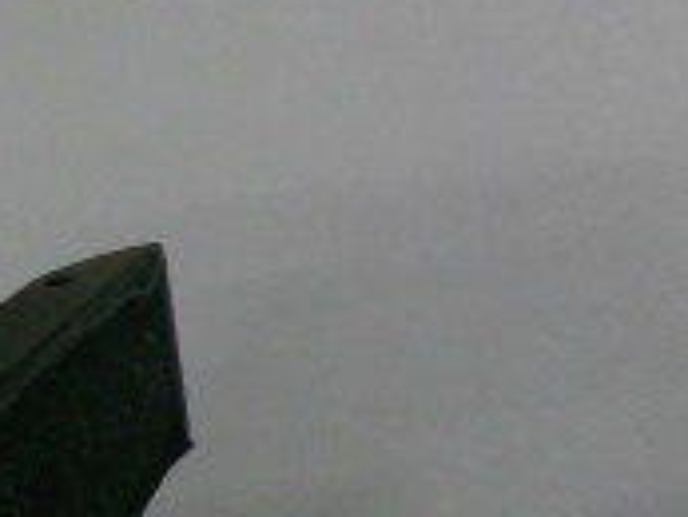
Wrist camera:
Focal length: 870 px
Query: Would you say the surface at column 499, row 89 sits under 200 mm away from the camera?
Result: Yep.
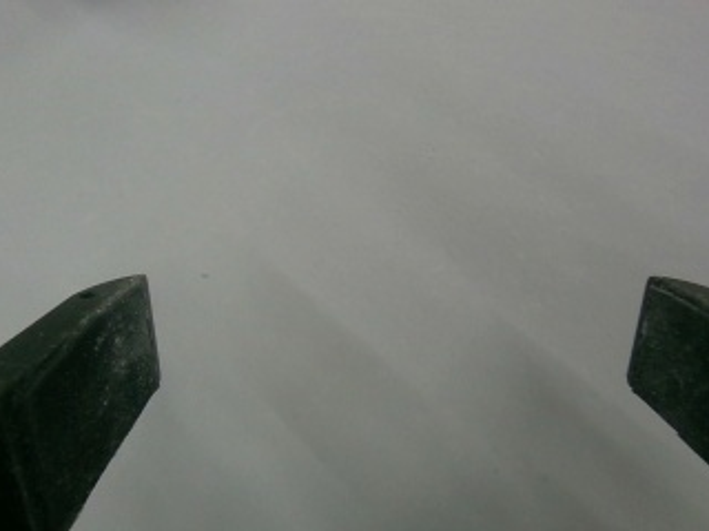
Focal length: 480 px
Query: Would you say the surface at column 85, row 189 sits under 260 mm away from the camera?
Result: Yep.
